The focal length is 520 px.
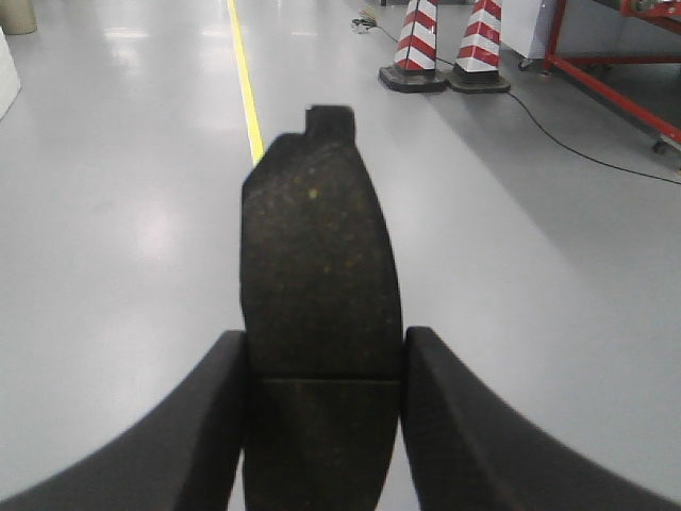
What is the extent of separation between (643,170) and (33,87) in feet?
10.40

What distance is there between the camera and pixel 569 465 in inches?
2.94

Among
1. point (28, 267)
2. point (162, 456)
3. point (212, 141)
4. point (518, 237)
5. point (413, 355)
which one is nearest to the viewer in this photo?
point (162, 456)

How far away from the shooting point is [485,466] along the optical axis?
0.243ft

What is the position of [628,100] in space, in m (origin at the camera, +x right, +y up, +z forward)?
(1.573, 0.695, 2.749)

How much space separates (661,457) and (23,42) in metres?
4.16

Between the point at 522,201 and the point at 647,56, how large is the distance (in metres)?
2.15

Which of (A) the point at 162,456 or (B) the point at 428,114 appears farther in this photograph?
(B) the point at 428,114

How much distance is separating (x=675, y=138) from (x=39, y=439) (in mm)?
2764

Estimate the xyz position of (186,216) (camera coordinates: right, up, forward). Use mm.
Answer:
(-517, 64, 1946)

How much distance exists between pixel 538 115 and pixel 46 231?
2.48 m

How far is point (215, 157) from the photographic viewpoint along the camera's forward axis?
2.34 m

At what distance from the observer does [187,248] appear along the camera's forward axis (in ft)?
5.88

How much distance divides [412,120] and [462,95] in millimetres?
533

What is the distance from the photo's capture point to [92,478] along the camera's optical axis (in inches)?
2.81

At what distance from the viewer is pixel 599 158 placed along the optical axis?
2502 mm

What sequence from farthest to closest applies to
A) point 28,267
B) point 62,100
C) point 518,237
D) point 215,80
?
point 215,80 → point 62,100 → point 518,237 → point 28,267

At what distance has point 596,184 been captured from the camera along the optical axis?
2.30 metres

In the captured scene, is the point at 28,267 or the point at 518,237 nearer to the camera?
the point at 28,267

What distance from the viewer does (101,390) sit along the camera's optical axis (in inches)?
51.77

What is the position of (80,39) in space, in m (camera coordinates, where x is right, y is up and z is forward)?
(-1.721, 1.360, 3.704)

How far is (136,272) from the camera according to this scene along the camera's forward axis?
1.69 metres

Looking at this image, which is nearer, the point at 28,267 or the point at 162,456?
the point at 162,456
